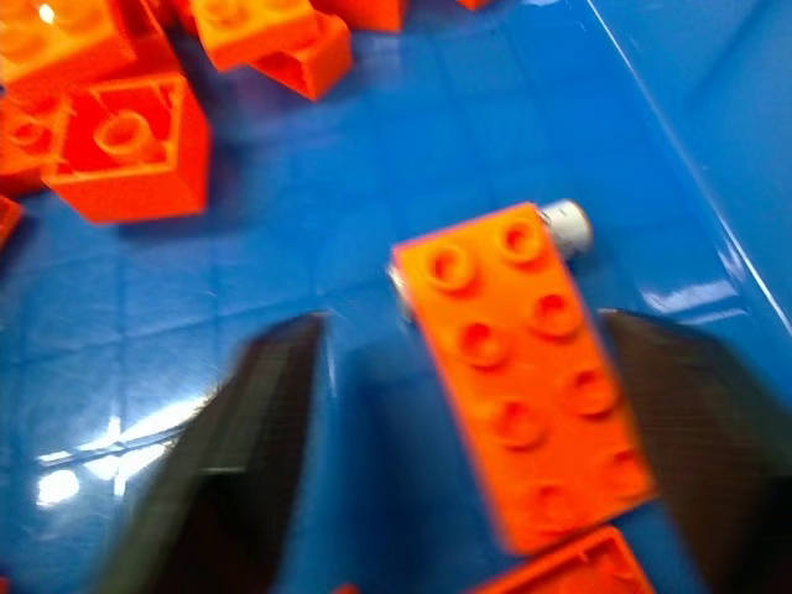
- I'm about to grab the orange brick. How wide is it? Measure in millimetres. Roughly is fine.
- 31 mm
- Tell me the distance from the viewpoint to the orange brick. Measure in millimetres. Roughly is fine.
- 93 mm
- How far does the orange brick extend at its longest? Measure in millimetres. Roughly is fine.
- 62 mm
